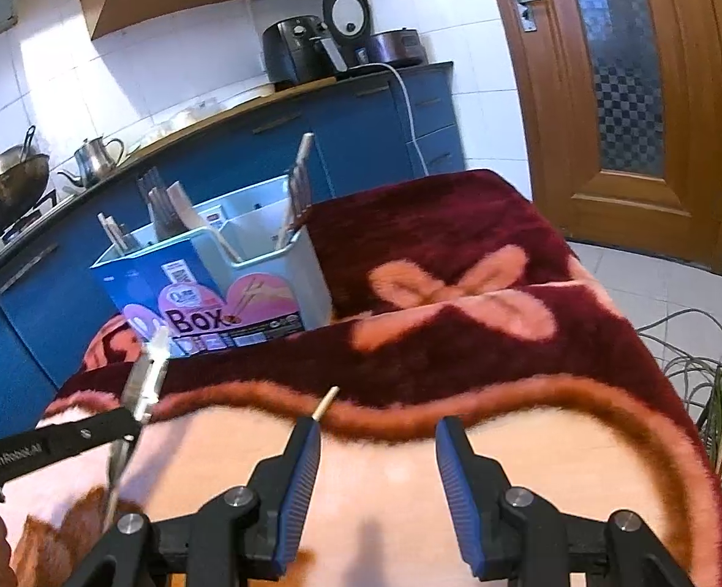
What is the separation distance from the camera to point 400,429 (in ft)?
0.611

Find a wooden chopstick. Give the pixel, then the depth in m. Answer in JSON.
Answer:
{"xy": [326, 401], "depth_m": 0.216}

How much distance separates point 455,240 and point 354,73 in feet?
3.489

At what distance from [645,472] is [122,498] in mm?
307

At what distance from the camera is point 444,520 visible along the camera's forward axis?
5.38 inches

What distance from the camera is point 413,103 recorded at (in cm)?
121.3

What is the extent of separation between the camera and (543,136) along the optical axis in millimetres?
1209

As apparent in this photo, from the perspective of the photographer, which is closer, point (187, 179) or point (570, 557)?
point (570, 557)

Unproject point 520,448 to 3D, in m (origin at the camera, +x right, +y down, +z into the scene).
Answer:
(0.075, 0.072, 0.154)

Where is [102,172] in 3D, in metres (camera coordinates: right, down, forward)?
(-0.757, -0.375, 0.874)

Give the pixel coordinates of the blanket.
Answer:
[500, 452]

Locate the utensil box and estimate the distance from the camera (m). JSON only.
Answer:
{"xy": [228, 298], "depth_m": 0.268}

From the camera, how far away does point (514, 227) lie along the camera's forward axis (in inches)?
13.13

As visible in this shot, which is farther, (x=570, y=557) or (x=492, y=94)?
(x=492, y=94)

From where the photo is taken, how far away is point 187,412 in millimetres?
245

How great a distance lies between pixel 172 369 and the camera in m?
0.298

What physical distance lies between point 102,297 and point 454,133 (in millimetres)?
1377

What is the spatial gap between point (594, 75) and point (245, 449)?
1428 millimetres

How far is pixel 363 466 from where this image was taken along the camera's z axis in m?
0.173

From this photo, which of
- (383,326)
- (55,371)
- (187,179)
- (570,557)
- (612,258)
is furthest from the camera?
(612,258)
